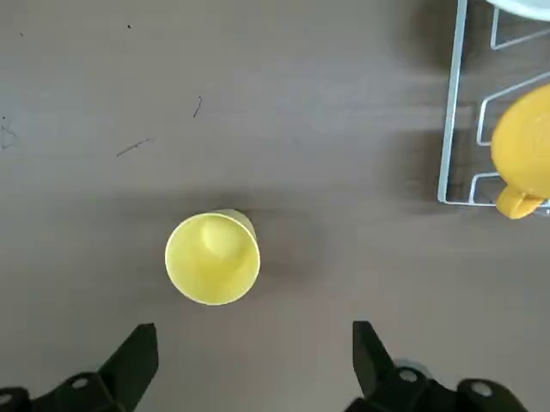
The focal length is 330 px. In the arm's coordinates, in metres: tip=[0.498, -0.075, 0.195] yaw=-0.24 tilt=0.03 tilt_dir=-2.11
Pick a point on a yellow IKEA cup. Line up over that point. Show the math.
Yellow IKEA cup: at (520, 143)
Spot straight below the gripper: (270, 233)
Error right in the picture ≈ 0.156 m
Error up in the picture ≈ 0.085 m
Picture right, in the arm's axes = (cos(yaw), sin(yaw)) = (cos(-0.24), sin(-0.24)) = (0.971, -0.238)
Picture up, in the arm's axes = (-sin(yaw), cos(yaw)) = (0.238, 0.971)
Move = error right × picture right + error up × picture up = 0.156 × (0.971, -0.238) + 0.085 × (0.238, 0.971) = (0.172, 0.045) m
Goal = tip + move = (0.498, -0.075) + (0.172, 0.045) = (0.670, -0.030) m
Length of the move = √(0.172² + 0.045²) = 0.178 m
Lined up to begin with (within 0.02 m)? 0.178 ≥ 0.02, so no
